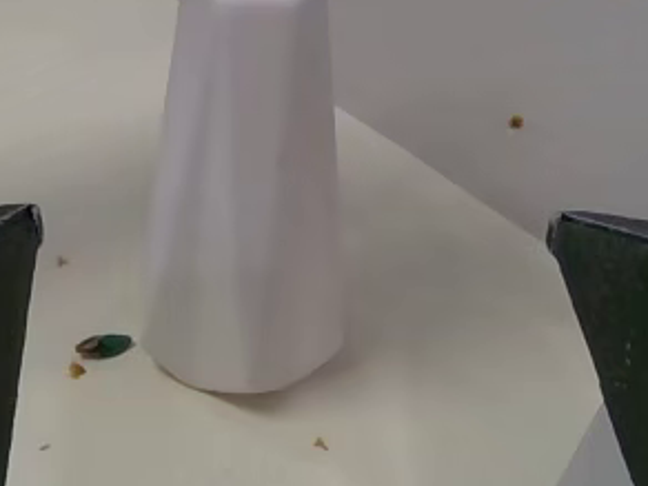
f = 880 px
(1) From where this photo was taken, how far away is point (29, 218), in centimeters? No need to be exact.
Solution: 10 cm.
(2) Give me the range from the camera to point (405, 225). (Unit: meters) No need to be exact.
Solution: 0.45 m.
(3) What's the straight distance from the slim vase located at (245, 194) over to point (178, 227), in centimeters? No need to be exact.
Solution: 3 cm.
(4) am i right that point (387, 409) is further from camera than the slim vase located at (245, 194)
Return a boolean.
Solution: True
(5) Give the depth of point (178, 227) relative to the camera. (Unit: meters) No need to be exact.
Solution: 0.30 m.
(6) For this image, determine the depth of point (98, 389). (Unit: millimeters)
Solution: 339 mm.
